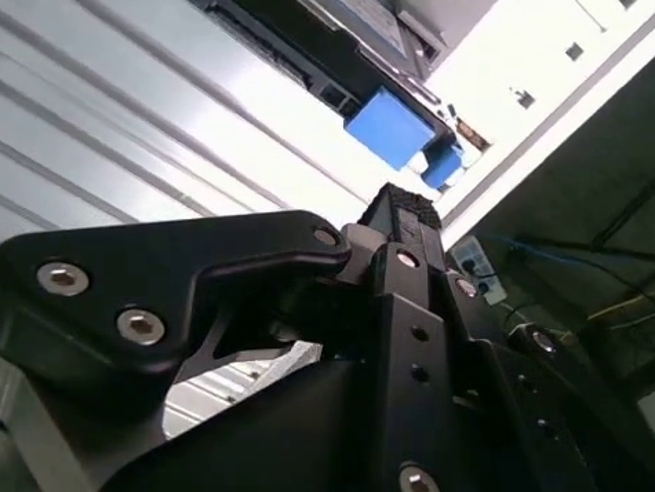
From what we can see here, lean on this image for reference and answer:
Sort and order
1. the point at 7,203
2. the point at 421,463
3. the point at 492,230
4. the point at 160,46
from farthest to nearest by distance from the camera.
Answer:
1. the point at 492,230
2. the point at 7,203
3. the point at 160,46
4. the point at 421,463

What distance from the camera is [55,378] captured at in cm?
7.2

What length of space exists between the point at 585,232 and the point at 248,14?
1366 mm

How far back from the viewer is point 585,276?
1417 millimetres

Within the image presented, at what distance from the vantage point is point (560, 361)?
113 millimetres

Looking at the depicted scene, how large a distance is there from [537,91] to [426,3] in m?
0.095

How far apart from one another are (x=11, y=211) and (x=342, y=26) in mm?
318

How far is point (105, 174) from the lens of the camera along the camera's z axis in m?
0.381

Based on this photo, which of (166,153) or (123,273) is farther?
(166,153)

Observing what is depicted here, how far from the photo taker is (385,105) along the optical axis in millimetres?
186

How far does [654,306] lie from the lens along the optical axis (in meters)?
1.462

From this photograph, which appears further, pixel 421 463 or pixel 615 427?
pixel 615 427

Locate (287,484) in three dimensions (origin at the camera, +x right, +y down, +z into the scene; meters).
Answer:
(-0.005, 0.030, 0.068)

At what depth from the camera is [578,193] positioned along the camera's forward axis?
129.5 centimetres

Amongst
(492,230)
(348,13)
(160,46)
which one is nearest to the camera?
(348,13)

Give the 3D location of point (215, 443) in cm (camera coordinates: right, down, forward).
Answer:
(-1.4, 2.5, 6.9)

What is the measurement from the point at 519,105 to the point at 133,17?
0.242 metres

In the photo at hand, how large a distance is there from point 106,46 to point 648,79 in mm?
1189

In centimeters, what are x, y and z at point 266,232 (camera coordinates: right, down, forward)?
(-1.2, -0.3, 10.7)

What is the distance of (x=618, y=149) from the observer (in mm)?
1233

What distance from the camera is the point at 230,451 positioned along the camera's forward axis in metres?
0.069

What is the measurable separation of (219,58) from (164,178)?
94mm

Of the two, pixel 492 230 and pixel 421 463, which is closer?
pixel 421 463
